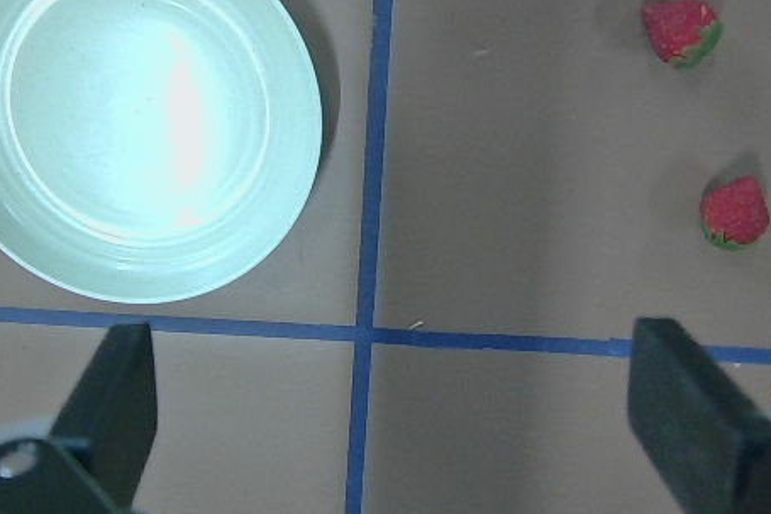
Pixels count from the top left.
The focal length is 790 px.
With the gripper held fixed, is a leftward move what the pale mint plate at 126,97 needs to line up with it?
nope
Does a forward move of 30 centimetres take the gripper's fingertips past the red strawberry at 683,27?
yep
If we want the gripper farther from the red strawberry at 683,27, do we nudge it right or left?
left
